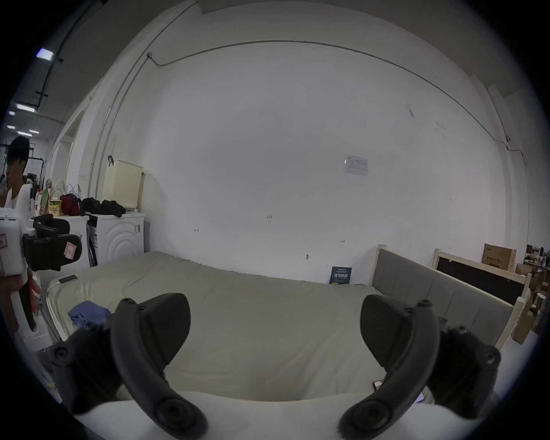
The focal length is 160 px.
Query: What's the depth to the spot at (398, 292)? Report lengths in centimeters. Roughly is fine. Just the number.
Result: 74
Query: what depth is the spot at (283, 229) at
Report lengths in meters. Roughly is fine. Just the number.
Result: 1.27
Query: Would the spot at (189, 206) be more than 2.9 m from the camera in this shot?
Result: No.
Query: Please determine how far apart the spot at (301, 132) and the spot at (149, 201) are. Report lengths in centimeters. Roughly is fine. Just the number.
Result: 165
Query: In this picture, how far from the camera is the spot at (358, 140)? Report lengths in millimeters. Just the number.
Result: 1189
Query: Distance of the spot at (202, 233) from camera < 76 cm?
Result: No.
